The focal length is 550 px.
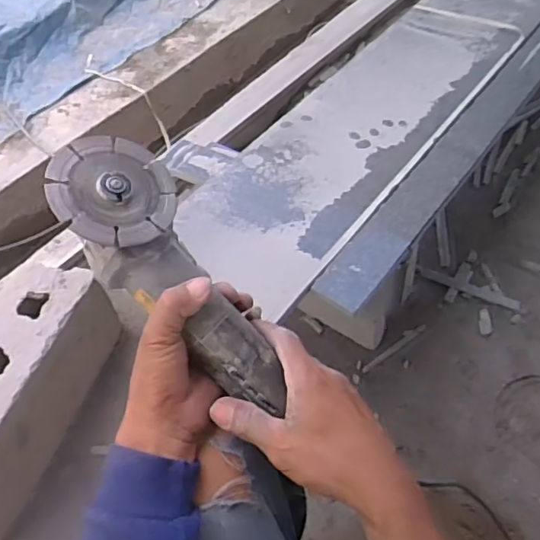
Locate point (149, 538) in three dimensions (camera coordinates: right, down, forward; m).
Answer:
(-0.083, 0.182, 0.399)

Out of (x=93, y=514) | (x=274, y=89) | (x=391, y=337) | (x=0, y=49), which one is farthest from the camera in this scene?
(x=0, y=49)

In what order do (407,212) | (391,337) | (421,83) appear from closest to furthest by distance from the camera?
(407,212) → (391,337) → (421,83)

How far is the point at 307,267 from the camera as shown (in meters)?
0.810

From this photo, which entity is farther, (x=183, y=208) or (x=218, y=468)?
(x=183, y=208)

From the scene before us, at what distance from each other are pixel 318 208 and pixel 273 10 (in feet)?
4.107

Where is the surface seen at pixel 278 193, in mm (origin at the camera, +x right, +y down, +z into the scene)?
(14, -129, 908)

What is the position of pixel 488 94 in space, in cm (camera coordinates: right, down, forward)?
(42.4, -34.0, 104.4)

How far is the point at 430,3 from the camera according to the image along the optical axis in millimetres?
1274

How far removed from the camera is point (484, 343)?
1002mm

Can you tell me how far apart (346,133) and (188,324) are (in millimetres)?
645

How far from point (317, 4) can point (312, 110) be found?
4.295 feet

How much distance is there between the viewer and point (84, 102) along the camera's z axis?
154.8 centimetres

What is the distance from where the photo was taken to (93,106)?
1.534m

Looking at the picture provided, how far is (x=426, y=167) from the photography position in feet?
3.043

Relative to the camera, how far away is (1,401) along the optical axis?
0.798 meters

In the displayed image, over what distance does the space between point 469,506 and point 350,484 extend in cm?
52.0

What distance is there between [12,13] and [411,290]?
5.014ft

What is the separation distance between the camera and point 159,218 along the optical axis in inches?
18.05

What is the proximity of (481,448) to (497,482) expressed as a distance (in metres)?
0.050

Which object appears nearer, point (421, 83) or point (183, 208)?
point (183, 208)

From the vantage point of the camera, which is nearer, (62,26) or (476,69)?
(476,69)

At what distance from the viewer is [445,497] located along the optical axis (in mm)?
848
